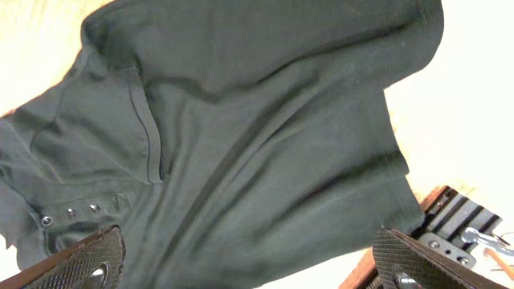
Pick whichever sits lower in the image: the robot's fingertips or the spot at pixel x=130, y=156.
The robot's fingertips.
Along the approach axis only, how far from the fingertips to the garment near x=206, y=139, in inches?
Approx. 8.3 inches.
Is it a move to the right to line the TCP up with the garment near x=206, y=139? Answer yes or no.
No.
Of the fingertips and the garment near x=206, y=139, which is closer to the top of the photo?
The garment near x=206, y=139.
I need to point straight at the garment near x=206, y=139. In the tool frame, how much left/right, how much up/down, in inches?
Left: 2.3 inches / down: 2.1 inches.
